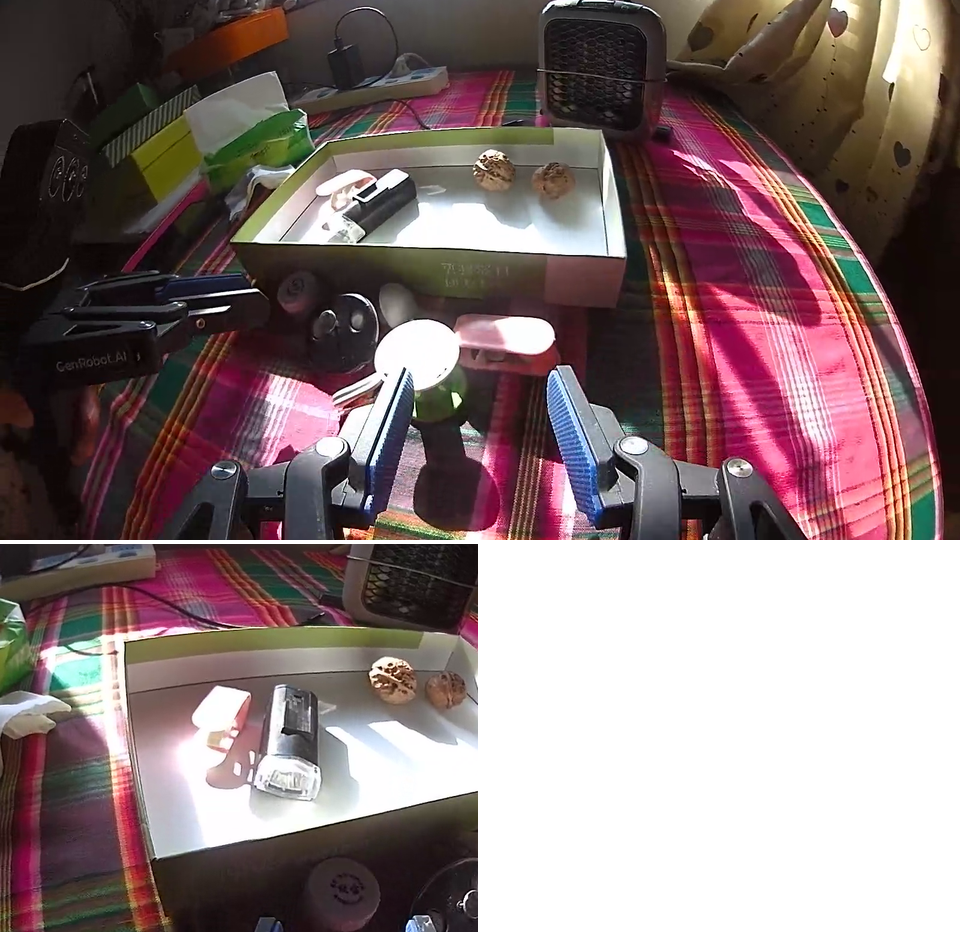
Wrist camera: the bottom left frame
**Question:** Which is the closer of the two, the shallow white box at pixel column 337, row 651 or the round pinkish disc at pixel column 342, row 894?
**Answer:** The round pinkish disc is closer to the camera.

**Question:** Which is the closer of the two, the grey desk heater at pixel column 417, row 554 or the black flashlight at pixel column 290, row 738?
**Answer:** The black flashlight is closer to the camera.

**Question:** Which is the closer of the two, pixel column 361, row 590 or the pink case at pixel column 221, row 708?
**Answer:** The pink case at pixel column 221, row 708 is closer to the camera.

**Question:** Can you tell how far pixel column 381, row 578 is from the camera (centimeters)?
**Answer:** 31.6 centimeters.

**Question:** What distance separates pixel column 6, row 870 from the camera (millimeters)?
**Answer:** It's roughly 151 millimeters from the lens.

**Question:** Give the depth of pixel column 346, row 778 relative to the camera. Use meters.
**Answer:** Approximately 0.197 meters.

